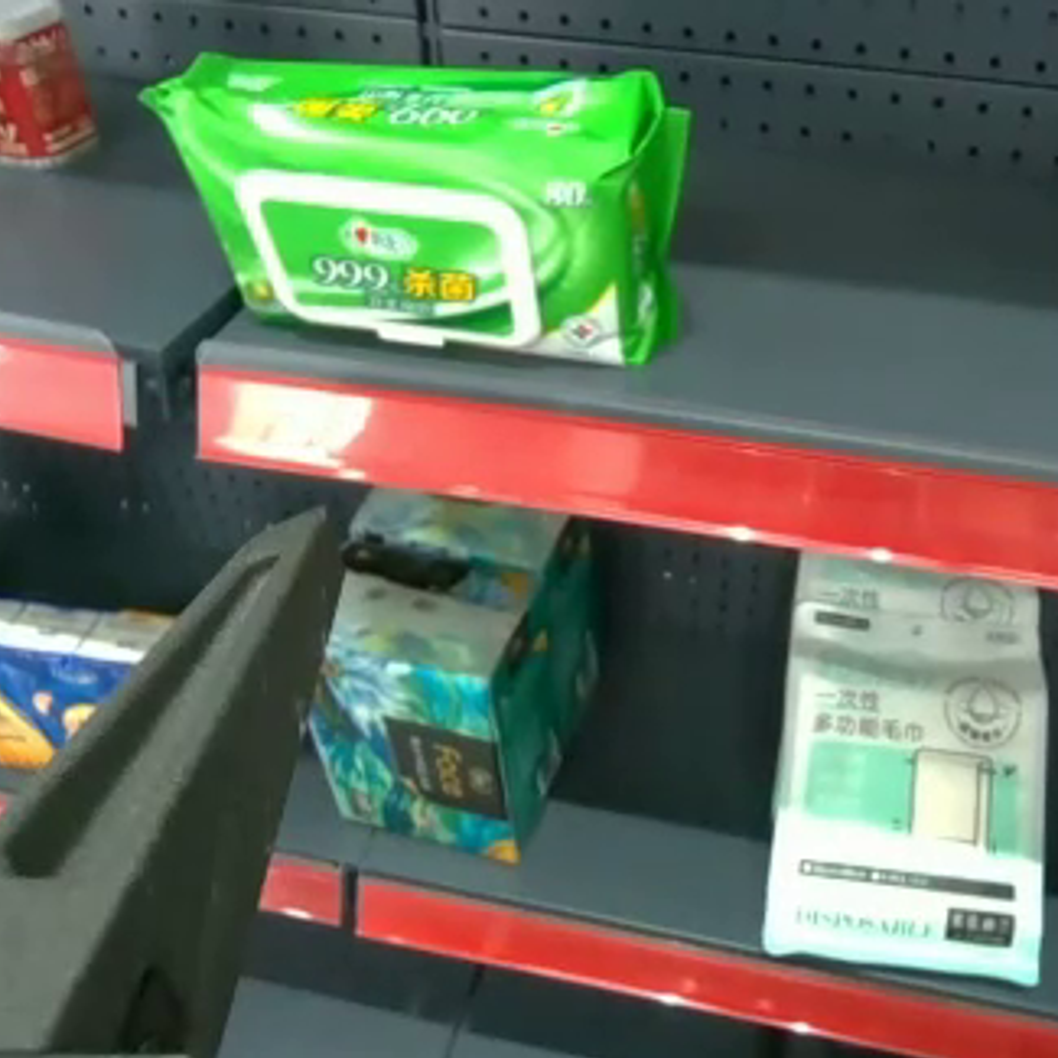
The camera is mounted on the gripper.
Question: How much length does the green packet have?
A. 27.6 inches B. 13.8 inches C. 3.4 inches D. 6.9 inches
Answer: D. 6.9 inches

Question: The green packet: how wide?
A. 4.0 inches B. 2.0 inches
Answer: A. 4.0 inches

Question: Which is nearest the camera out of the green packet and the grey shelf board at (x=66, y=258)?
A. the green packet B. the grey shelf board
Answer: A. the green packet

